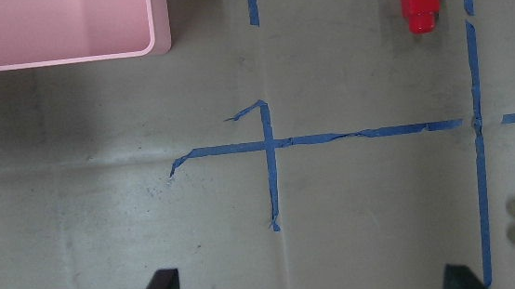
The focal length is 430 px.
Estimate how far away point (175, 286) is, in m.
0.141
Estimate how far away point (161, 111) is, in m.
0.489
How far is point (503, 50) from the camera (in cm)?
48.3
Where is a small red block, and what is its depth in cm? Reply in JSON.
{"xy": [420, 0], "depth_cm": 44.6}
